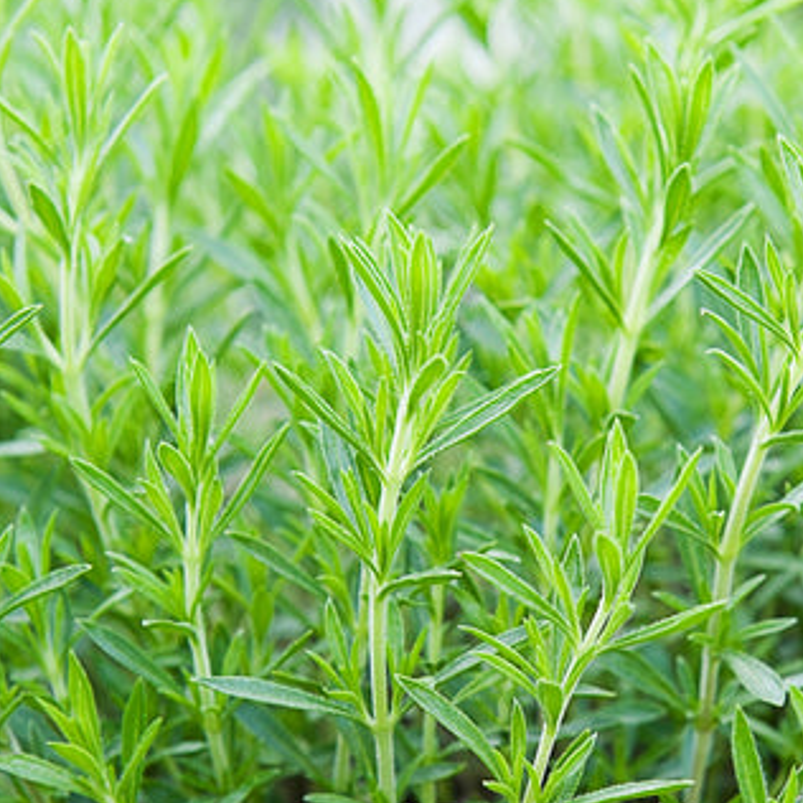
Query: The slender green stem at (720, 598) width, in millimeters?
Result: 2
